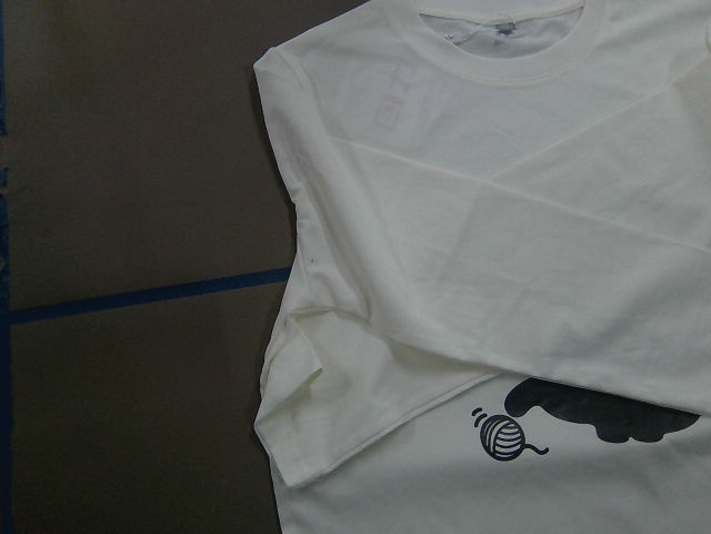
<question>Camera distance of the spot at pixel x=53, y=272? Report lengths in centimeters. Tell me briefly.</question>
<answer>I'd estimate 37.5 cm.</answer>
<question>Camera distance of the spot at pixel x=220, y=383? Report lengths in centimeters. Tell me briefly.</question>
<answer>I'd estimate 36.4 cm.</answer>
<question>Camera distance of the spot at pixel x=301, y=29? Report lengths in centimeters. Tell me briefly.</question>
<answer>I'd estimate 43.6 cm.</answer>
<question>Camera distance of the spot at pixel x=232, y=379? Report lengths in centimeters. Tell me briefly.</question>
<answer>I'd estimate 36.5 cm.</answer>
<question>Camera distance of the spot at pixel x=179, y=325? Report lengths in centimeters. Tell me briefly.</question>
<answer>I'd estimate 37.2 cm.</answer>
